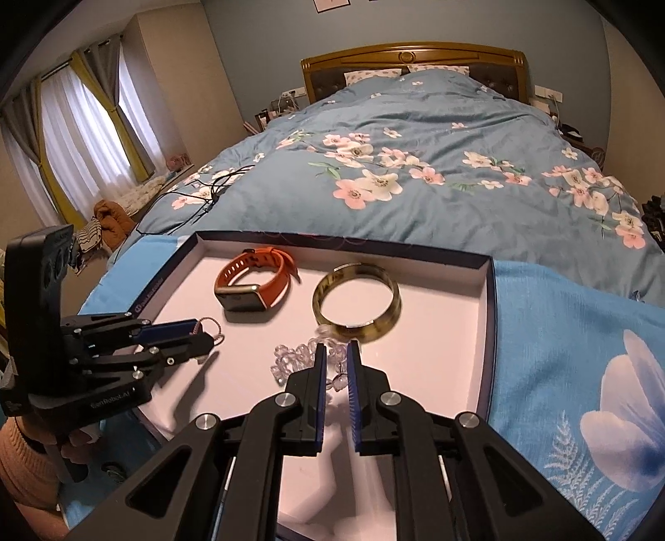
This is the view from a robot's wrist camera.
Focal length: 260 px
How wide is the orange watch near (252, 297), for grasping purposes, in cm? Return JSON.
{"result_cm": 7.0}

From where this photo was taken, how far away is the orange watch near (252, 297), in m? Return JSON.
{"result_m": 0.186}

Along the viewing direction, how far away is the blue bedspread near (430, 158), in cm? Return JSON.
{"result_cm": 57.4}

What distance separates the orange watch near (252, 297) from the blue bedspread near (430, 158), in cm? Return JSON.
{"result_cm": 60.8}

